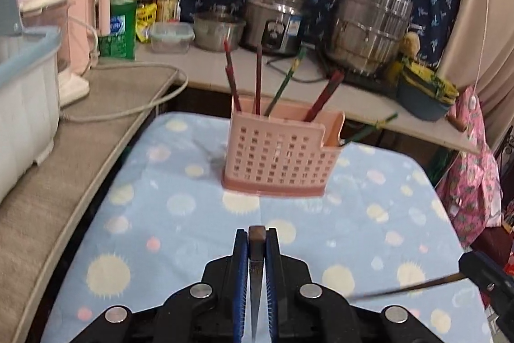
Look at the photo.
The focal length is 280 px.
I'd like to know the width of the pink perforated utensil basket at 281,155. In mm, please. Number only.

184

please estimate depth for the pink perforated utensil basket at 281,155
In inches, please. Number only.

17.0

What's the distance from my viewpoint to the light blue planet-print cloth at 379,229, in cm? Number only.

45.9

